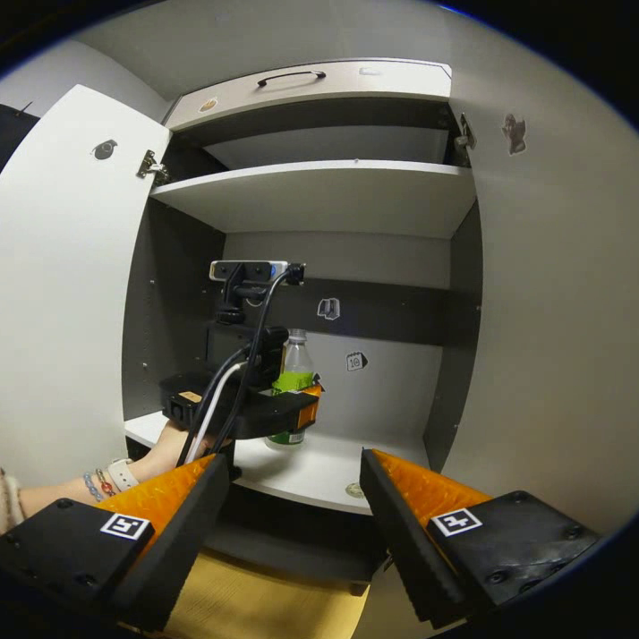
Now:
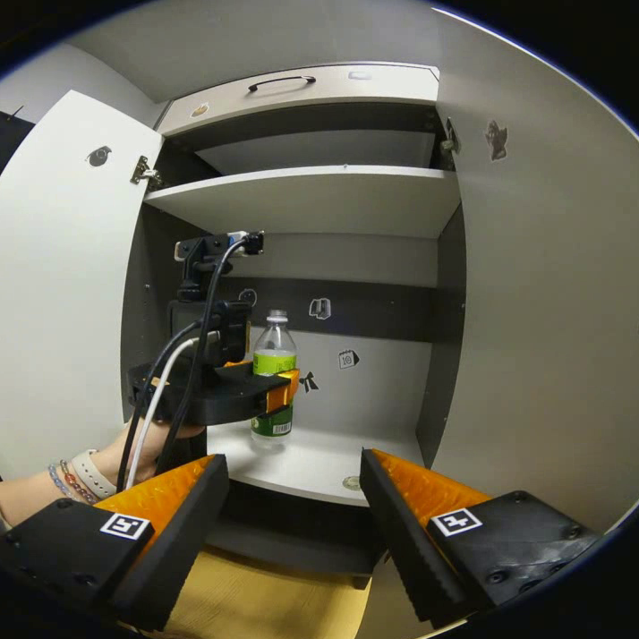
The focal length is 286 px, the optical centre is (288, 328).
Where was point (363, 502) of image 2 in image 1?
[366, 510]
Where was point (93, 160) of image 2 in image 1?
[98, 154]
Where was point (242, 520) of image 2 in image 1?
[242, 523]
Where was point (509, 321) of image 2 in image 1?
[529, 325]
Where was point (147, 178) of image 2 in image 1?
[153, 172]
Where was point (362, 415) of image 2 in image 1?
[370, 420]
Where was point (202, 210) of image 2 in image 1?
[210, 206]
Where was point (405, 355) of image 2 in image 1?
[415, 359]
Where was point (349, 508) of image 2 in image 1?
[352, 516]
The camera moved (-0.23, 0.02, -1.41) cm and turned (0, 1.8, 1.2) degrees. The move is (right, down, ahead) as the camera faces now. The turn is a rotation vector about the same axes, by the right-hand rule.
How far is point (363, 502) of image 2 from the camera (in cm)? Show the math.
Same point in image 1: (366, 510)
Lens distortion: too large to triangulate
Depth ≈ 27.7 cm
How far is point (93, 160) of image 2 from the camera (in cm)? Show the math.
Same point in image 1: (98, 154)
Lens distortion: too large to triangulate
Depth ≈ 26.9 cm
